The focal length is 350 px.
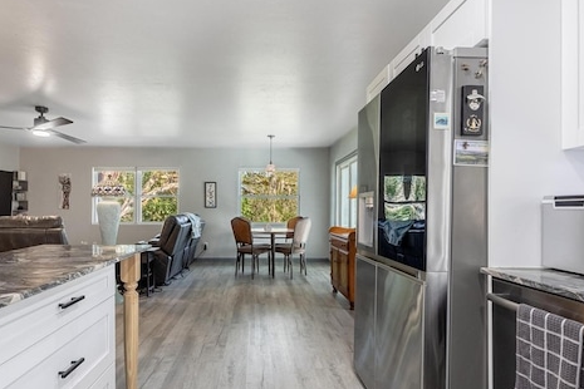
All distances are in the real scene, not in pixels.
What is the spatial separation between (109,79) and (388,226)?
125 inches

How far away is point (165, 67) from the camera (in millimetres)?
3248

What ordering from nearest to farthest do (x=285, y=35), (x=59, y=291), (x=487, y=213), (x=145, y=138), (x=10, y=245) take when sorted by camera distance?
(x=59, y=291)
(x=487, y=213)
(x=285, y=35)
(x=10, y=245)
(x=145, y=138)

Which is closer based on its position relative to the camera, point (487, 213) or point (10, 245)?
point (487, 213)

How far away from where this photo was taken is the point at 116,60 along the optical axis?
3.07 meters

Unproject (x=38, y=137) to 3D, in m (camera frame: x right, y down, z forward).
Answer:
(-4.86, -1.09, 6.34)

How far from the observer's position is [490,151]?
5.05 ft

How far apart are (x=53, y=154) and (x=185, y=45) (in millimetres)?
6404

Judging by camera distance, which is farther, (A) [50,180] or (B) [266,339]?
(A) [50,180]

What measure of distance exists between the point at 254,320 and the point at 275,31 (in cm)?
262

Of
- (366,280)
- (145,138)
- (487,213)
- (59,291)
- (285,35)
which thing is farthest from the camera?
(145,138)

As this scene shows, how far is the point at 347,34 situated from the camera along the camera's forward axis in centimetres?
278

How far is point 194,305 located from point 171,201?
4089 mm

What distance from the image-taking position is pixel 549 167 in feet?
5.12

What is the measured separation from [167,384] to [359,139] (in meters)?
2.03

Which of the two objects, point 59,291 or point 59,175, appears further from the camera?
point 59,175

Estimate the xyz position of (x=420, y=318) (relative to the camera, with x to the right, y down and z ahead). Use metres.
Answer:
(0.54, 0.53, 1.56)

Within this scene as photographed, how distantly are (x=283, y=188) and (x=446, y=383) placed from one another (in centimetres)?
646

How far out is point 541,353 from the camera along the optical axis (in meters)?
1.14

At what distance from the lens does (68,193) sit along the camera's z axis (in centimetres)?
744

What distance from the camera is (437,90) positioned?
5.04ft

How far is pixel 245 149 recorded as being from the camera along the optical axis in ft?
25.2

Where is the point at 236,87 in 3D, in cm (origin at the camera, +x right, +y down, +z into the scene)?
(-61, -115, 382)
